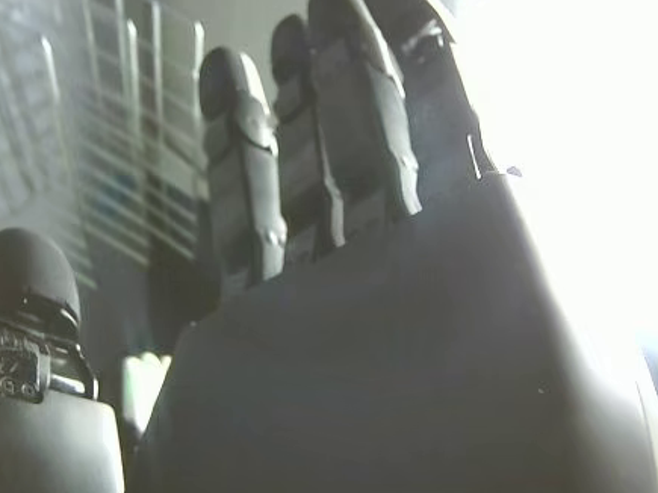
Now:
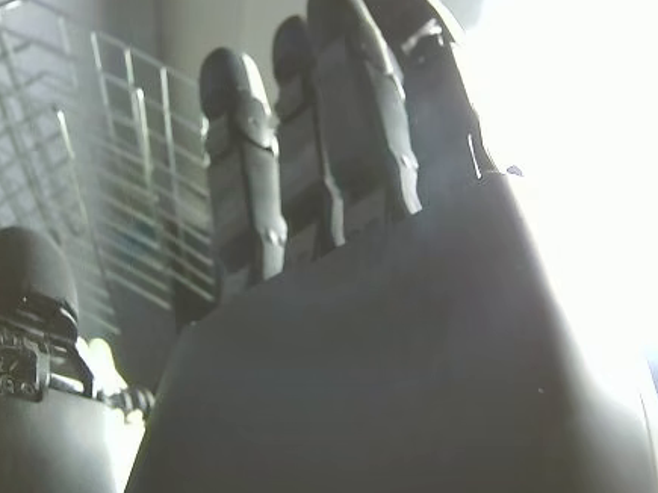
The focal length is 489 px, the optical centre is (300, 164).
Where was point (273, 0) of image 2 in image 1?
out of view
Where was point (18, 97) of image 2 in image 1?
out of view
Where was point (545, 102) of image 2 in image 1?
[538, 69]
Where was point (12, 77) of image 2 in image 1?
out of view
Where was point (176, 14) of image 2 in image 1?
out of view
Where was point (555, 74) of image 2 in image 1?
[551, 41]
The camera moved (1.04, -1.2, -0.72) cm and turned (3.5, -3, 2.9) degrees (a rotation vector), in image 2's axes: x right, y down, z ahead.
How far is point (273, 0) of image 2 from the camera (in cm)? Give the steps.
Match in image 1: out of view, so can't triangulate
Depth by eye ≈ 40.0 cm
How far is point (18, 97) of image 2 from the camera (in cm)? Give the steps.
Match in image 1: out of view, so can't triangulate
Depth by eye ≈ 34.0 cm
